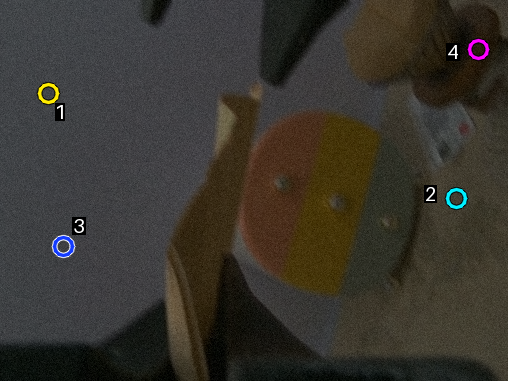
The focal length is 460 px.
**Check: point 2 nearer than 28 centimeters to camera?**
No

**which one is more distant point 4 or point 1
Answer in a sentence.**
As for point 4 and point 1, the farther away is point 1.

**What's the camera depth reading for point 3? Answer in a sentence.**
Looking through the camera, point 3 is about 65.3 centimeters away.

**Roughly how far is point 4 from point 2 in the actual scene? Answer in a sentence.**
Measured in 3D, the distance from point 4 to point 2 is 23.0 centimeters.

